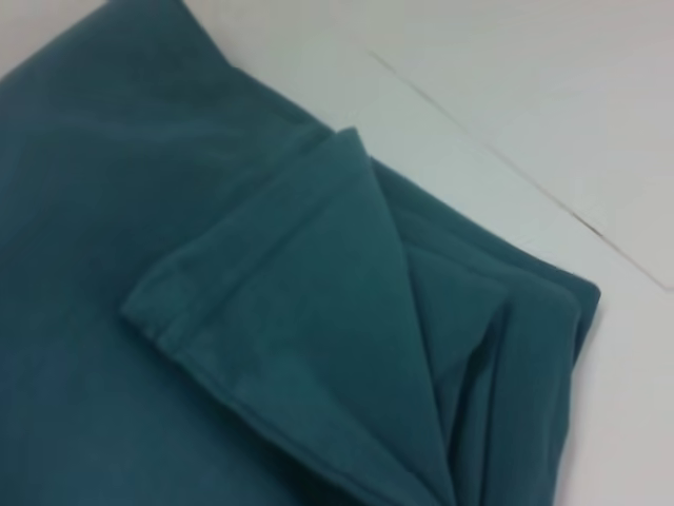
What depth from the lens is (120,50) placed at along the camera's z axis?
27.1cm

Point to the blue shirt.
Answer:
(159, 265)

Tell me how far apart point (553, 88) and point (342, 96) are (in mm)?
130

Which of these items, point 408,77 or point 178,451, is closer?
point 178,451

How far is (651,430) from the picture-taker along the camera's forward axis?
27.4 cm

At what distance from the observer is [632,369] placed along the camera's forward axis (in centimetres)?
28.7

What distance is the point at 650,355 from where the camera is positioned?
293mm

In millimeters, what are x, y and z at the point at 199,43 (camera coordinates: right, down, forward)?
(-67, -99, 300)

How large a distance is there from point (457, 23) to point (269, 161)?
162mm

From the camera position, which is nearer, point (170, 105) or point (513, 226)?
point (170, 105)

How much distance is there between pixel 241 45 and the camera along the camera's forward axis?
0.317m

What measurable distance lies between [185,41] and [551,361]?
8.46 inches

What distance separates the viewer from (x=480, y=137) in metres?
0.333

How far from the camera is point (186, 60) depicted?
285 mm

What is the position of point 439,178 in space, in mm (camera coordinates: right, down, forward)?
(47, -38, 312)

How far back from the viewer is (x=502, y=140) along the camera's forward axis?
33.6cm

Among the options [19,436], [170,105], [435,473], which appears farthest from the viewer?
[170,105]
